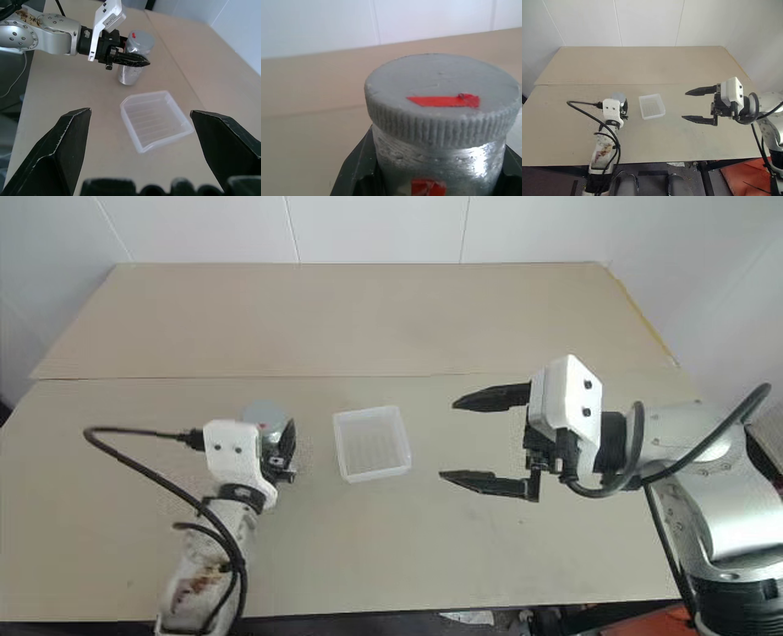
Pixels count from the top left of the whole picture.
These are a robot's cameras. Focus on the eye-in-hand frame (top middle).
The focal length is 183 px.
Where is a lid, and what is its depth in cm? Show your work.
Pixel: (442, 99)
Endpoints: (366, 101), (520, 101)
Apparent size = 520 - 366 = 154 px
Actual size ≈ 4.7 cm
Distance = focal length · actual size / apparent size = 183 · 4.7 / 154 = 5.6 cm
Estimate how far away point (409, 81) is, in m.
0.060
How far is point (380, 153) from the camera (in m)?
0.061
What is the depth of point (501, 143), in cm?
5.8
